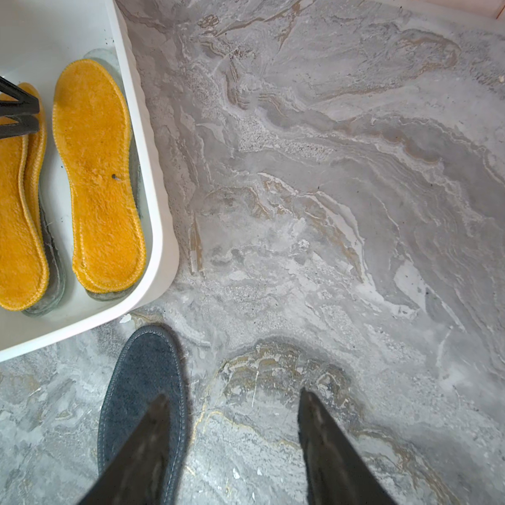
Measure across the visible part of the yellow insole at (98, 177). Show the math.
True size ≈ 22.6 cm
Endpoints: (82, 59), (115, 291)
Size in pixels = √((115 − 82)² + (291 − 59)²) = 234 px
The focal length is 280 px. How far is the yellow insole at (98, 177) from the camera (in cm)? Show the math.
Depth = focal length × true size / size in pixels = 280 × 22.6 / 234 = 27.0 cm
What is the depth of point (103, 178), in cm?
26.3
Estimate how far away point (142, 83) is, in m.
0.317
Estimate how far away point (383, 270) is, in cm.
23.3
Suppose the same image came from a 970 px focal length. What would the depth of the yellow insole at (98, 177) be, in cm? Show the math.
Depth = focal length × true size / size in pixels = 970 × 22.6 / 234 = 93.7 cm
